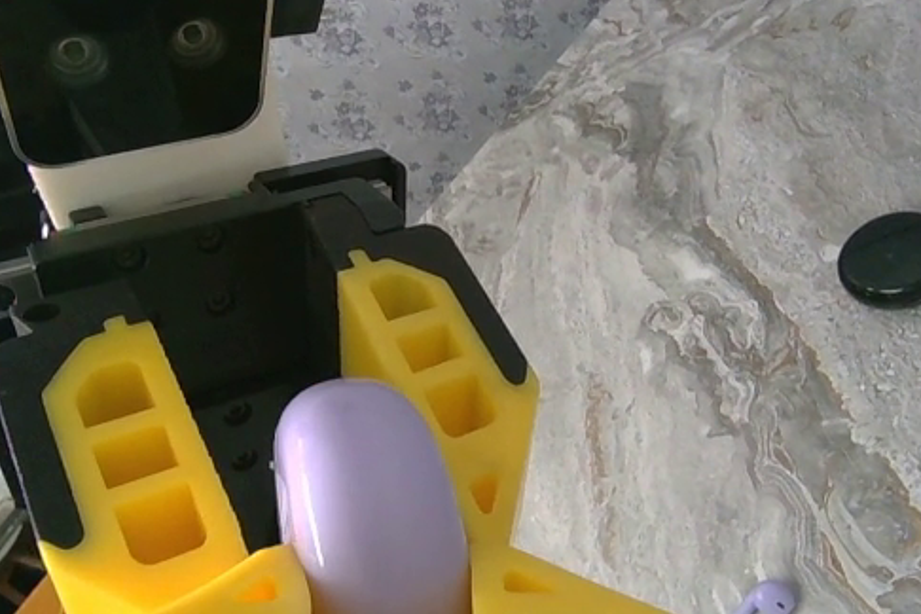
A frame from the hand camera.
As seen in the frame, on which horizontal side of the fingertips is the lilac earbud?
Right
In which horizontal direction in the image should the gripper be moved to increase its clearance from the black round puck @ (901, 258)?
Left
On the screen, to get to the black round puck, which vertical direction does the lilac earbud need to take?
Up
